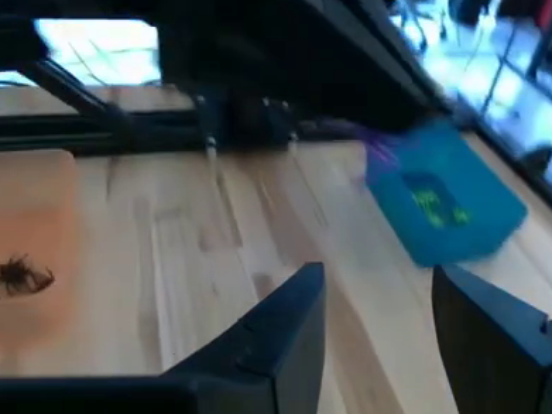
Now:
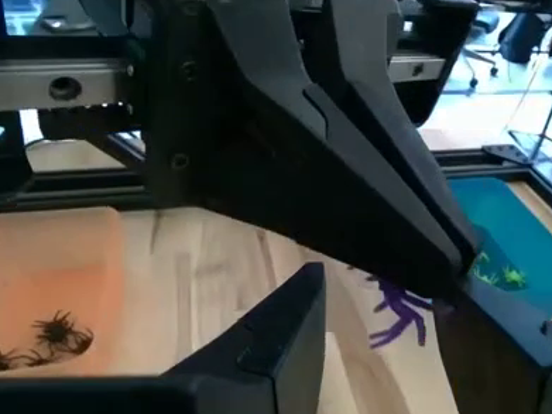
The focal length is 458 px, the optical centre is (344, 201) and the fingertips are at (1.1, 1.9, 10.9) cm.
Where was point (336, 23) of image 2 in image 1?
out of view
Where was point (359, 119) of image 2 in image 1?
out of view
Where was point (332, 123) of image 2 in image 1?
[326, 0]
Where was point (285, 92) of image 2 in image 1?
out of view
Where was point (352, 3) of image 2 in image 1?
out of view
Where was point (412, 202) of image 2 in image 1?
[391, 62]
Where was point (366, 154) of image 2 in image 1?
[350, 26]
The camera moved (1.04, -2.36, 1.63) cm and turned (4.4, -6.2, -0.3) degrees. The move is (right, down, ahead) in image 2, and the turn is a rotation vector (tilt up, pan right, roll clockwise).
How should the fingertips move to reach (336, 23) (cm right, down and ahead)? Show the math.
Match in image 1: out of view, so can't triangulate
Estimated depth ≈ 11.6 cm
Right of the camera = (x - centre x) × depth / focal length = (336 - 344) × 11.6 / 458 = -0.2 cm
Down from the camera = (y - centre y) × depth / focal length = (23 - 201) × 11.6 / 458 = -4.5 cm
From the fingertips = (right, down, depth) - fingertips = (-0.2, -4.5, 11.6) - (1.1, 1.9, 10.9) = (-1.3, -6.4, 0.7) cm
Is that point where the fingertips would close? no
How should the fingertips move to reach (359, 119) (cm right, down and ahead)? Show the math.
Match in image 1: out of view, so can't triangulate
Estimated depth ≈ 11.0 cm
Right of the camera = (x - centre x) × depth / focal length = (359 - 344) × 11.0 / 458 = 0.4 cm
Down from the camera = (y - centre y) × depth / focal length = (119 - 201) × 11.0 / 458 = -2.0 cm
From the fingertips = (right, down, depth) - fingertips = (0.4, -2.0, 11.0) - (1.1, 1.9, 10.9) = (-0.7, -3.9, 0.1) cm
Is that point where the fingertips would close? no
